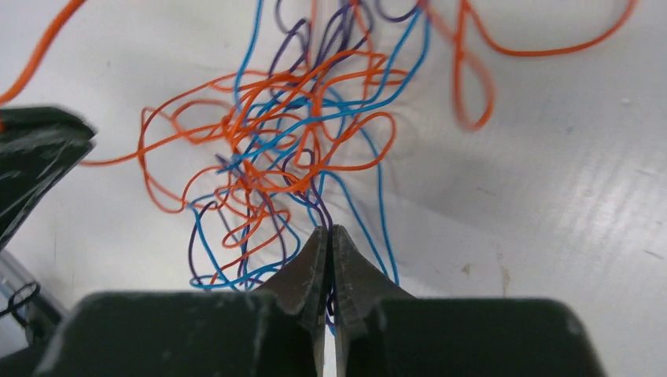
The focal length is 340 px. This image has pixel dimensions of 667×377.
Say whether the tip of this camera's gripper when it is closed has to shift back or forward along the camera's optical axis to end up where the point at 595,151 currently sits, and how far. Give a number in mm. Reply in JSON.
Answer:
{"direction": "back", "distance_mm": 24}

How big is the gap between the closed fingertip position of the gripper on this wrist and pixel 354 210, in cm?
3.4

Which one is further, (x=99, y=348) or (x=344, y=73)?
(x=344, y=73)

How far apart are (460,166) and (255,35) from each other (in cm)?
13.8

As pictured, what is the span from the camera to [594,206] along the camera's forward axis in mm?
128

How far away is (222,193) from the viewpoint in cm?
22.6

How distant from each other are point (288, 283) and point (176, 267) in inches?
8.30

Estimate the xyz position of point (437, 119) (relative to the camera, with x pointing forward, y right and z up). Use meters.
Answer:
(0.153, 0.049, 0.031)

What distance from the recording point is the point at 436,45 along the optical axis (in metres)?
0.150

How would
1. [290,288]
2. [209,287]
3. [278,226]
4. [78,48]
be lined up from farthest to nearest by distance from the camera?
[78,48], [209,287], [278,226], [290,288]

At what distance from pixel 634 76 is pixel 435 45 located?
0.073 meters

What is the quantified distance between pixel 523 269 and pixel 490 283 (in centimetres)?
1.6

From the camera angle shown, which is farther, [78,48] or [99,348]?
[78,48]

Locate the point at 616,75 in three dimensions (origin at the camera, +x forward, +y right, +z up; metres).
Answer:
(0.120, 0.104, 0.041)

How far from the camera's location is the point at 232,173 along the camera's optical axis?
0.218 m

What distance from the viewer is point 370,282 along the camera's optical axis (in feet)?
0.275

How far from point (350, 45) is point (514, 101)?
8.1cm

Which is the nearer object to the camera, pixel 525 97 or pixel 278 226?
pixel 525 97

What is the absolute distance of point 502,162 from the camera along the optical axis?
0.142 metres

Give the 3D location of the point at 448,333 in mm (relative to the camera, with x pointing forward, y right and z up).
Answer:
(30, 11, -13)

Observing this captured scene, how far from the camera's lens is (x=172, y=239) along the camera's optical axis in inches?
10.22

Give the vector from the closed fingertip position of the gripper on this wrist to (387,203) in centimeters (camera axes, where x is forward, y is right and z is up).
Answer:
(2.0, 3.0, 1.0)

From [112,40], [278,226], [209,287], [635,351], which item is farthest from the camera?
[112,40]

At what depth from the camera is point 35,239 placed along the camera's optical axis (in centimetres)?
39.2

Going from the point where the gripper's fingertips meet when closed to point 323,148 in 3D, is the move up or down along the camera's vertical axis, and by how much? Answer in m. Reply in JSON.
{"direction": "up", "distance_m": 0.039}

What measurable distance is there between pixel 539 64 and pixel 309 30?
0.111 metres

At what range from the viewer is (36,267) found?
39.6 cm
